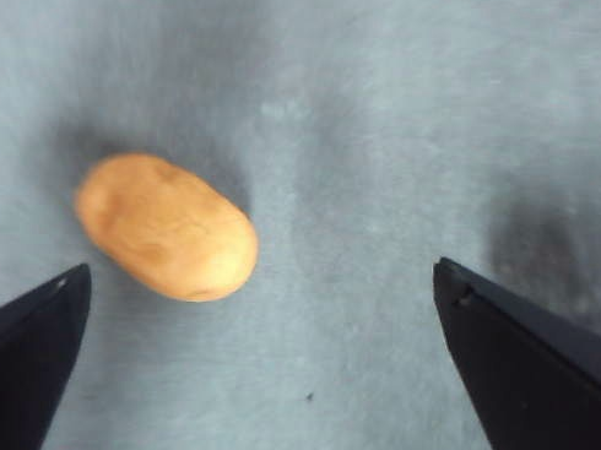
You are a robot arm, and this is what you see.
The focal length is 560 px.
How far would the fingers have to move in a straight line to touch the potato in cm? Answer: 13.8
